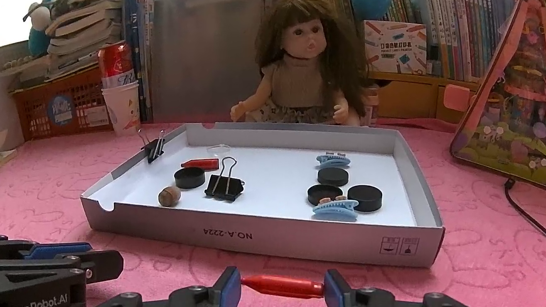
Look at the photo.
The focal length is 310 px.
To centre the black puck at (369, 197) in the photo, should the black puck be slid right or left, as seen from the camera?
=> left
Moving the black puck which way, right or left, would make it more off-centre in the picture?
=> right
